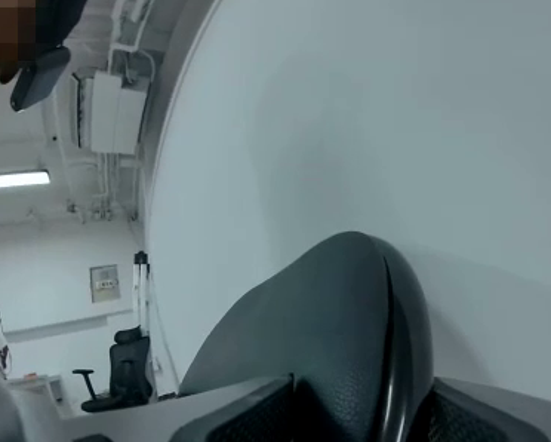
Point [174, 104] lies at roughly 1.30 m from the camera.
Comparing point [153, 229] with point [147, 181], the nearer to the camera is point [153, 229].
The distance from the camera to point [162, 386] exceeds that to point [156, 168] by 0.87 m.
